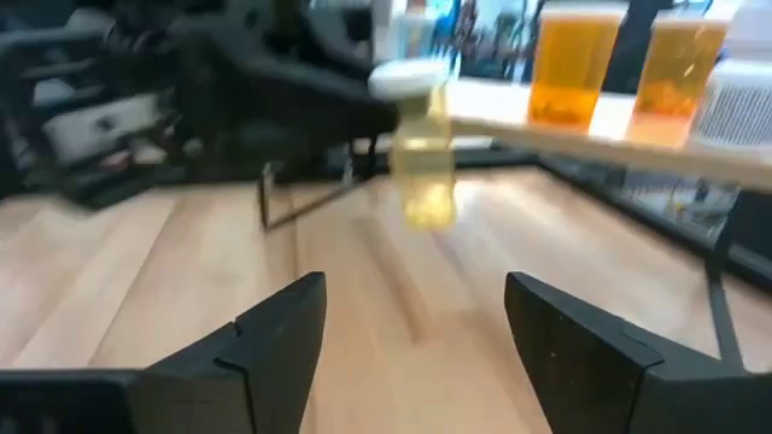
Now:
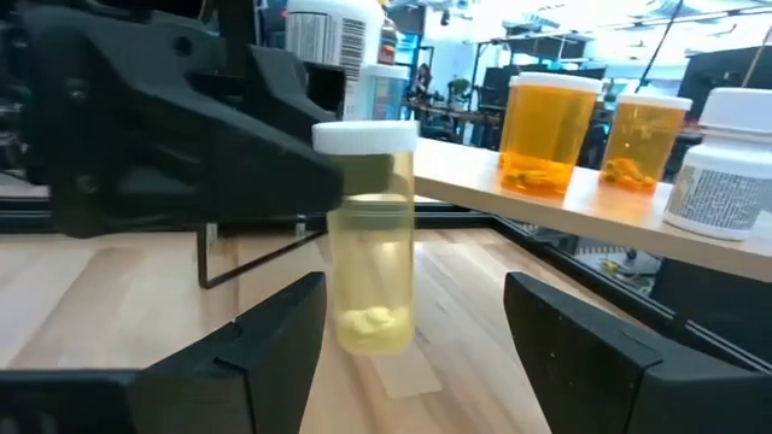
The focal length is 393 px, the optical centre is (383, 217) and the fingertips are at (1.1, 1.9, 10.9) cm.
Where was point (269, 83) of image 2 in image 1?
[322, 41]
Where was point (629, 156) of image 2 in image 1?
[667, 79]
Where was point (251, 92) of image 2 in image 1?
[304, 45]
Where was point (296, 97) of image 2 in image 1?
[344, 51]
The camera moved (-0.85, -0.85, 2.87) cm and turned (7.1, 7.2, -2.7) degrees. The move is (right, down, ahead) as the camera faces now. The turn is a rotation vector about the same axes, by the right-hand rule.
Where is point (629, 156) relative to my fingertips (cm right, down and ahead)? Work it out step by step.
Match in image 1: (667, 79)
Lens distortion: small
Corrected for the turn = (667, 79) rotated by (-7.1, -7.2, 2.7) degrees = (595, 151)
Disparity in x = 595 − 629 = -34 px
Pixels from centre = 595 − 383 = 212 px
Depth = (focal length × move right − pixels from centre × move ahead) ÷ disparity = (393 × (-0.85) − 212 × 2.87) ÷ (-34) = (-334.05 − 608.44) ÷ (-34) = -942.49 ÷ (-34) = 27.7 cm
Right of the camera ≈ 17.5 cm
Down from the camera ≈ -4.4 cm
From the fingertips = (right, down, depth) − fingertips = (17.5, -4.4, 27.7) − (1.1, 1.9, 10.9) = (16.4, -6.3, 16.8) cm
Is that point where the fingertips would close? no
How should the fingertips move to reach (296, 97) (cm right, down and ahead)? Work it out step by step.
Match in image 1: (344, 51)
Lens distortion: small
Corrected for the turn = (344, 51) rotated by (-7.1, -7.2, 2.7) degrees = (303, 101)
Disparity in x = 303 − 296 = 7 px, too small to triangulate
Depth ≈ 14.8 cm
Right of the camera = (x − centre x) × depth ÷ focal length = (296 − 383) × 14.8 ÷ 393 = -3.3 cm
Down from the camera = (y − centre y) × depth ÷ focal length = (97 − 217) × 14.8 ÷ 393 = -4.5 cm
From the fingertips = (right, down, depth) − fingertips = (-3.3, -4.5, 14.8) − (1.1, 1.9, 10.9) = (-4.4, -6.4, 3.9) cm
Is that point where the fingertips would close? no
